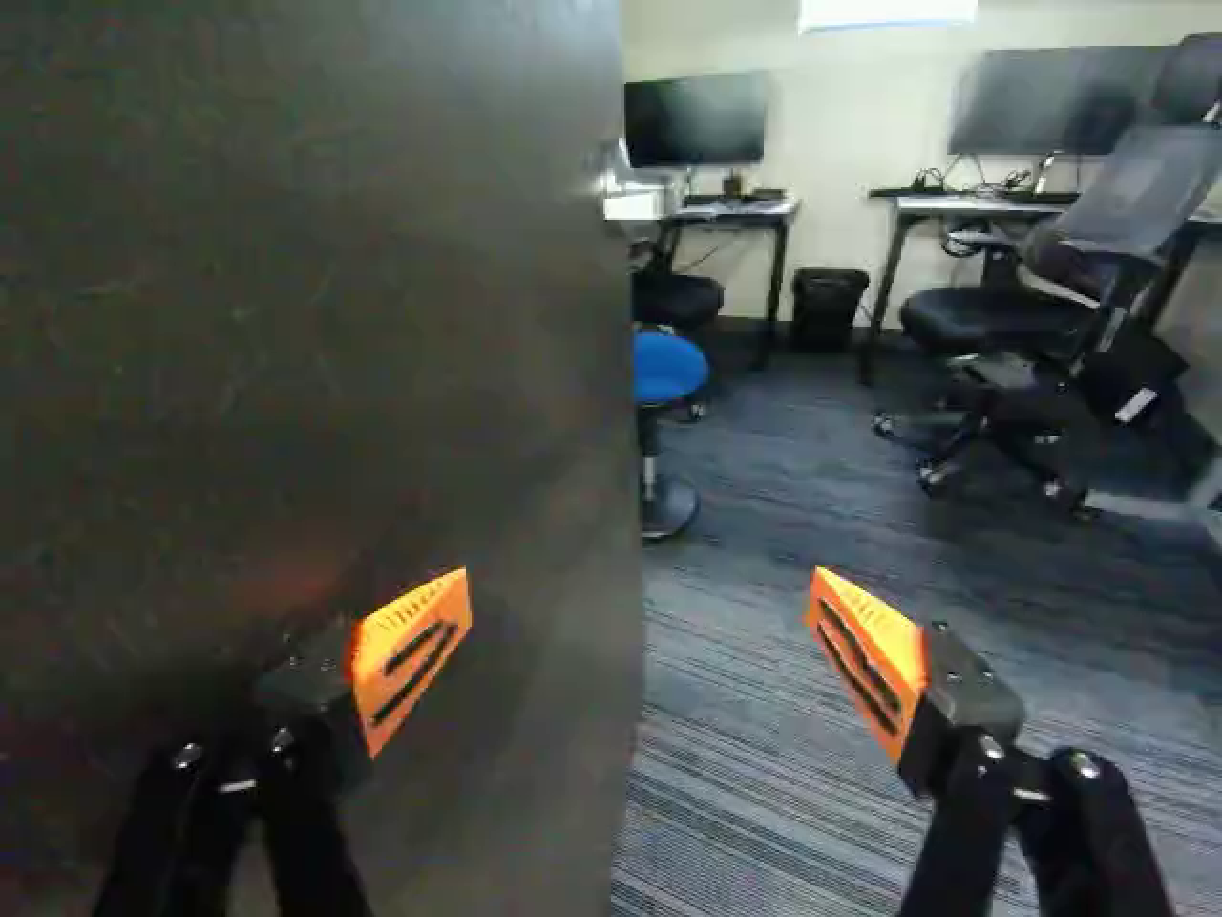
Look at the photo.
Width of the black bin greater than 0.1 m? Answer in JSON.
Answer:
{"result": true}
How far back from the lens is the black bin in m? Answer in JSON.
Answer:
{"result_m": 2.48}
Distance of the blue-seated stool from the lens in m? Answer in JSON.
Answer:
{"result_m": 1.18}
